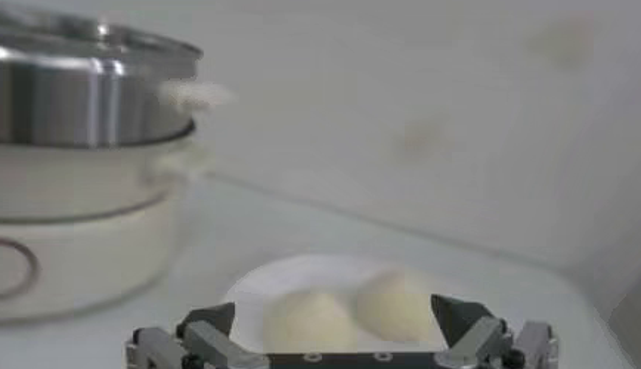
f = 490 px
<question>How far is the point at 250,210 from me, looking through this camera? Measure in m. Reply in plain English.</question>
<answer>The depth of the point at 250,210 is 0.688 metres.</answer>
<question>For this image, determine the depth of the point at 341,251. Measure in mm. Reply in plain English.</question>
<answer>Along the camera's viewing axis, the point at 341,251 is 638 millimetres out.</answer>
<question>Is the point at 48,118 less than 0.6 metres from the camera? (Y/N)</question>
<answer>Y</answer>
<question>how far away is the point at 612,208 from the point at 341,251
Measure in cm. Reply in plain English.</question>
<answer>The real-world distance between the point at 341,251 and the point at 612,208 is approximately 40.3 centimetres.</answer>
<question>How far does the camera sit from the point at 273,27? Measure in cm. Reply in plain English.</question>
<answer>The distance between the lens and the point at 273,27 is 74.0 centimetres.</answer>
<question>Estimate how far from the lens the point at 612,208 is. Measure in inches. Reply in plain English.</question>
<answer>The point at 612,208 sits 27.7 inches from the camera.</answer>
